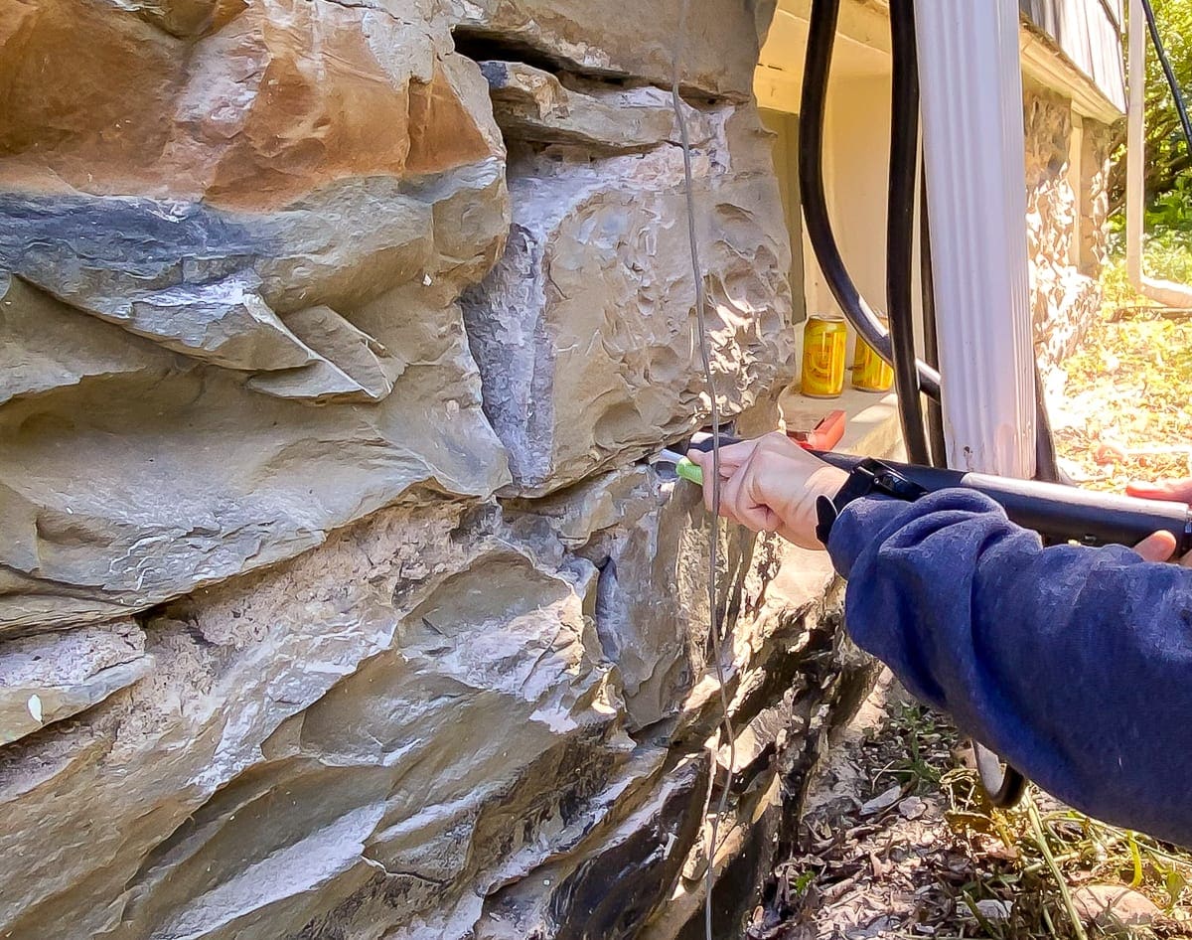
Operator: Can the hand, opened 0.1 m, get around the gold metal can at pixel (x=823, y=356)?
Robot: Yes.
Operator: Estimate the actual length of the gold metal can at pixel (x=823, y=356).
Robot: 0.12 m.
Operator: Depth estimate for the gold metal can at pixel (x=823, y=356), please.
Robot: 1.92 m.
